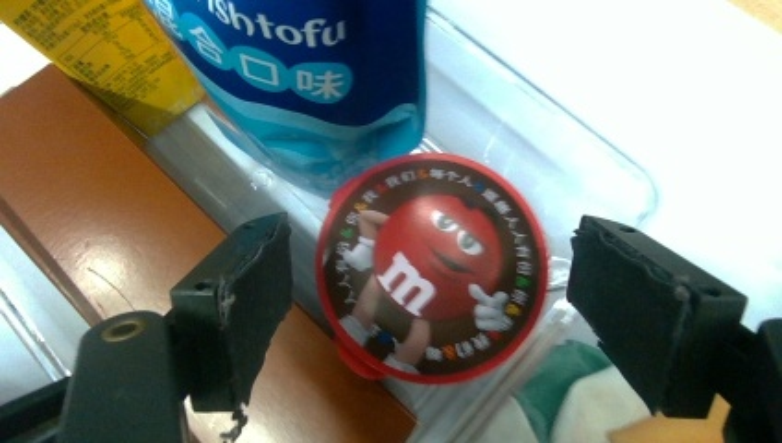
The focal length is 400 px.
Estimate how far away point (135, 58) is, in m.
0.164
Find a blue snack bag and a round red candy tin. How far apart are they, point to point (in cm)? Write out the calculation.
Blue snack bag: at (308, 65), depth ≈ 9.0 cm
Round red candy tin: at (432, 270), depth ≈ 8.3 cm
Offset across the image ≈ 5.3 cm
Depth offset = 9.0 − 8.3 = 0.7 cm
Total distance = √(offset across the image² + depth offset²) = √(5.3² + 0.7²) = 5.3 cm
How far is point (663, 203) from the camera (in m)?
0.199
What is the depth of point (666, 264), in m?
0.071
